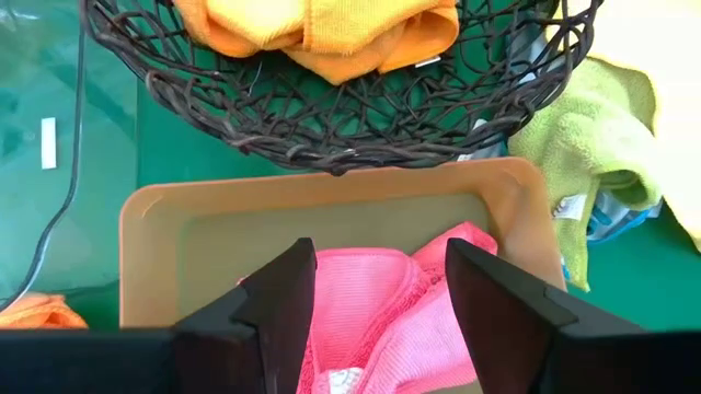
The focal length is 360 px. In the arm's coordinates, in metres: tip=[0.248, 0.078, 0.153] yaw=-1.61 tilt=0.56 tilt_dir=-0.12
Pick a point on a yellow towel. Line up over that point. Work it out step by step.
Yellow towel: pixel (346, 37)
Going straight down, the gripper lands at: (353, 262)
Gap right in the image ≈ -0.008 m
Gap up in the image ≈ 0.143 m
Image right, in the arm's axes = (cos(yaw), sin(yaw)) = (cos(-1.61), sin(-1.61)) = (-0.039, -0.999)
Image up, in the arm's axes = (-sin(yaw), cos(yaw)) = (0.999, -0.039)
Move = gap right × image right + gap up × image up = -0.008 × (-0.039, -0.999) + 0.143 × (0.999, -0.039) = (0.143, 0.002) m
Target = tip + move = (0.248, 0.078) + (0.143, 0.002) = (0.391, 0.080) m
Length of the move = √(0.143² + 0.002²) = 0.143 m
Already lined up (within 0.02 m)? 0.143 ≥ 0.02, so no
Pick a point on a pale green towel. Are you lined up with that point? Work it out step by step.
Pale green towel: pixel (585, 140)
Going straight down, the gripper lands at: (353, 262)
Gap right in the image ≈ 0.141 m
Gap up in the image ≈ 0.075 m
Image right, in the arm's axes = (cos(yaw), sin(yaw)) = (cos(-1.61), sin(-1.61)) = (-0.039, -0.999)
Image up, in the arm's axes = (-sin(yaw), cos(yaw)) = (0.999, -0.039)
Move = gap right × image right + gap up × image up = 0.141 × (-0.039, -0.999) + 0.075 × (0.999, -0.039) = (0.069, -0.144) m
Target = tip + move = (0.248, 0.078) + (0.069, -0.144) = (0.317, -0.066) m
Length of the move = √(0.069² + (-0.144)²) = 0.160 m
Lined up (within 0.02 m)? 0.160 ≥ 0.02, so no
